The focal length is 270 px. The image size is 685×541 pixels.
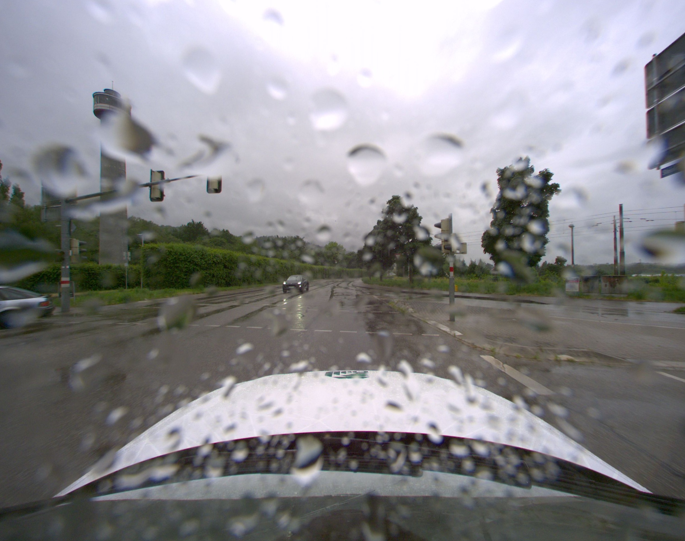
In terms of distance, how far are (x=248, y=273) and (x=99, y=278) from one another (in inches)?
533

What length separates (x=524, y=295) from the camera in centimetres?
1671

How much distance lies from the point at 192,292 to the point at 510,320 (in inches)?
798

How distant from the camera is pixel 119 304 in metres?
14.8

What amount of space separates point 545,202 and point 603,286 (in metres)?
6.25

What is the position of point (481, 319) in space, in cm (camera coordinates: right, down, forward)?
(451, 157, 861)

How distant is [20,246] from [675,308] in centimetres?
11362

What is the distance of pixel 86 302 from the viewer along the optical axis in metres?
14.2

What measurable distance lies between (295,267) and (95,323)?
156 ft

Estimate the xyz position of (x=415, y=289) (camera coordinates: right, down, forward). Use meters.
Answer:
(5.98, 1.56, 21.81)

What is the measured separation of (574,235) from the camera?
16.6 meters

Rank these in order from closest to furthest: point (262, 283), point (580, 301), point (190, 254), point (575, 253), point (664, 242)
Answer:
point (664, 242), point (580, 301), point (575, 253), point (190, 254), point (262, 283)

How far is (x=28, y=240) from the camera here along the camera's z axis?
67.0 meters

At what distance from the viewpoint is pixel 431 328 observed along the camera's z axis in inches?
288

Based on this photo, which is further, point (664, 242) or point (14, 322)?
point (14, 322)

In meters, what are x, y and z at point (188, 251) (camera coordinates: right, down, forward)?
(-13.80, -1.71, 23.78)

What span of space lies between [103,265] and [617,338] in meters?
35.8

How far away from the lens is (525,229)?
17986mm

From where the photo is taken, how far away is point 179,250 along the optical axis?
23.1m

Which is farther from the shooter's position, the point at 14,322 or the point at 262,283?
the point at 262,283

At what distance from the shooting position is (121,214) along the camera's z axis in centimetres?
6029

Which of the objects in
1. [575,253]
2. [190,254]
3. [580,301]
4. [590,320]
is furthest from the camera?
[190,254]

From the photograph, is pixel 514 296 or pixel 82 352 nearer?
pixel 82 352
